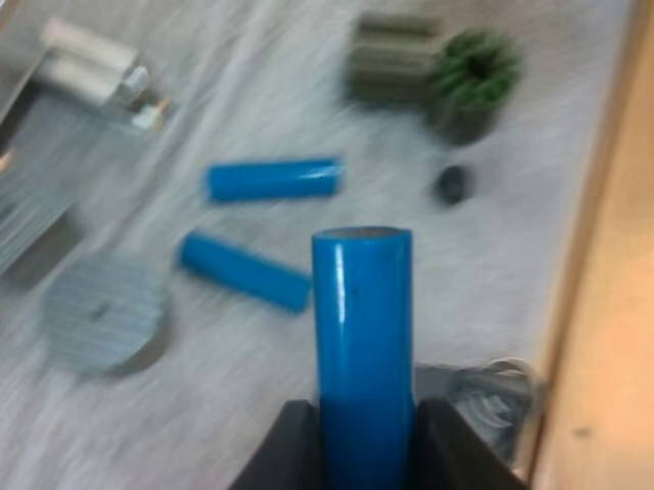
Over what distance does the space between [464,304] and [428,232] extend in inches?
1.57

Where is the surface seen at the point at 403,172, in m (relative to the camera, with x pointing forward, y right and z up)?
(0.317, 0.032, 0.043)

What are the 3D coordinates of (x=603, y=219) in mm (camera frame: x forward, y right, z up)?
(316, 133, 18)

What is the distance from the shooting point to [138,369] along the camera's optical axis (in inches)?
10.84

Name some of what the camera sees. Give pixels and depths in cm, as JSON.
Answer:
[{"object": "blue cylinder", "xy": [362, 336], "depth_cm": 9.1}]

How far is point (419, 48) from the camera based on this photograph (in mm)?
300

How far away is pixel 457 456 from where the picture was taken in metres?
0.08

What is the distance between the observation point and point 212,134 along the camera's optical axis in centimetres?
31.7

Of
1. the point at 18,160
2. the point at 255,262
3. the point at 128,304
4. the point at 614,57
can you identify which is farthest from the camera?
the point at 614,57

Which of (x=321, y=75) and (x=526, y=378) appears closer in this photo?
(x=526, y=378)

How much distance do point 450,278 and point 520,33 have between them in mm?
147

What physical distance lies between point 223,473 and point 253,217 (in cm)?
11.8

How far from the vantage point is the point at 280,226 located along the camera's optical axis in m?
0.30

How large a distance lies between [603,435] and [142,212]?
0.784ft

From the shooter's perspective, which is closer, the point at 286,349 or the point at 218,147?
the point at 286,349

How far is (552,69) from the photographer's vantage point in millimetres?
338

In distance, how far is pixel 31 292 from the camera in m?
0.29

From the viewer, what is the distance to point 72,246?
293 mm
